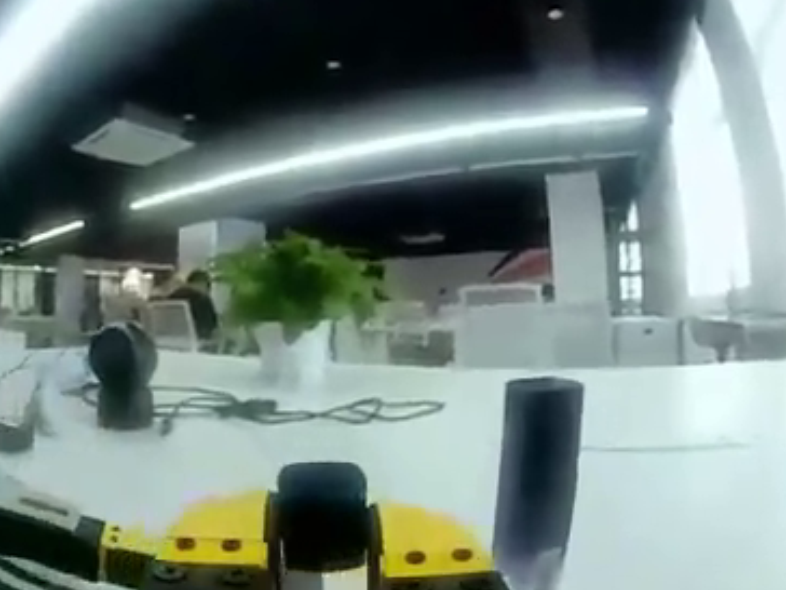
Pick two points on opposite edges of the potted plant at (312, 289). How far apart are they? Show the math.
Physical size ≈ 25.6 cm
Edges: (251, 329), (360, 258)
Apparent size = √((360 − 251)² + (329 − 258)²) = 130 px
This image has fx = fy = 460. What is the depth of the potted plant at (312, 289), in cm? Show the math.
Distance = focal length × physical size ÷ apparent size = 460 × 25.6 ÷ 130 = 90.6 cm
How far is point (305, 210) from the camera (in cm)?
522.9
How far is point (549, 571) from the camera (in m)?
0.159
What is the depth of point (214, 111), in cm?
345.2
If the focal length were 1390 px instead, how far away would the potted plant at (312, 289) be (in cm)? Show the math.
Distance = focal length × physical size ÷ apparent size = 1390 × 25.6 ÷ 130 = 273.7 cm
